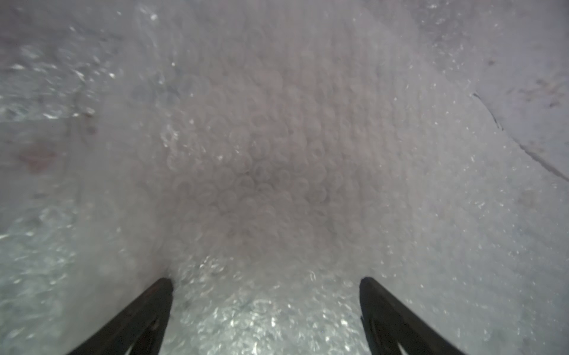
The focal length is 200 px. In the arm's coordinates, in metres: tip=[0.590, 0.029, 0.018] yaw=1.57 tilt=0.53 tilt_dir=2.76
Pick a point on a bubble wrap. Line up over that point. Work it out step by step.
Bubble wrap: pixel (285, 163)
Going straight down, the gripper lands at: (273, 287)
Error right in the image: about 0.006 m
Error up in the image: about 0.056 m
Image right, in the arm's axes = (cos(yaw), sin(yaw)) = (cos(1.57), sin(1.57)) = (0.001, 1.000)
Image up, in the arm's axes = (-sin(yaw), cos(yaw)) = (-1.000, 0.001)
Move = error right * image right + error up * image up = 0.006 * (0.001, 1.000) + 0.056 * (-1.000, 0.001) = (-0.056, 0.006) m
New position = tip + move = (0.590, 0.029) + (-0.056, 0.006) = (0.534, 0.035) m
Distance to move = sqrt((-0.056)^2 + 0.006^2) = 0.056 m
Lined up to begin with (within 0.02 m)? 0.056 >= 0.02, so no
